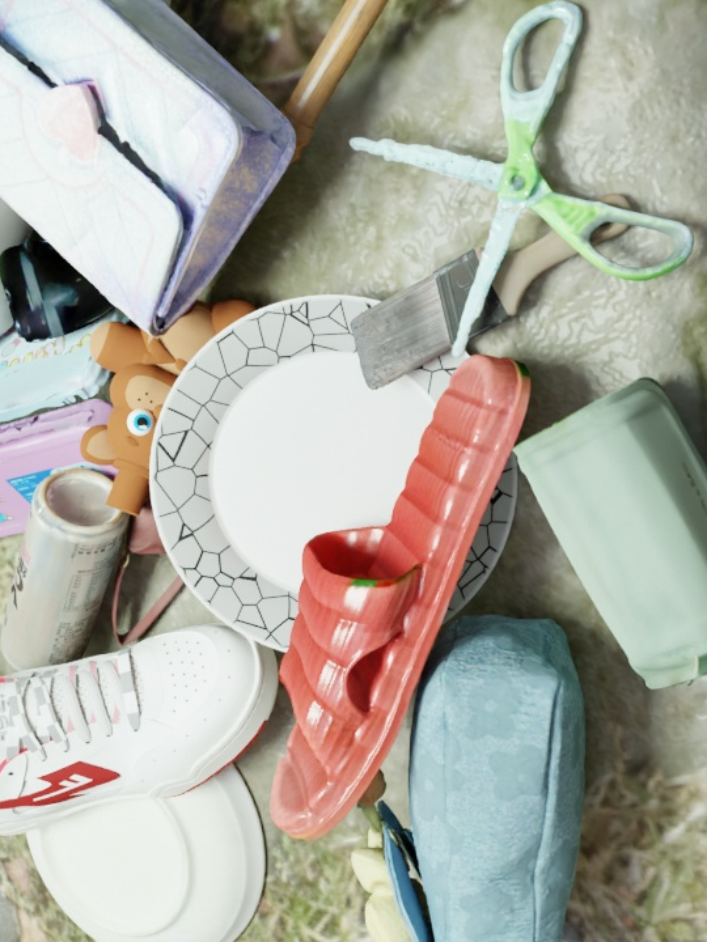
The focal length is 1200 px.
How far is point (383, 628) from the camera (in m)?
0.541
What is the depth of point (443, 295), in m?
0.575
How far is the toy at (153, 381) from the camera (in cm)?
64.5
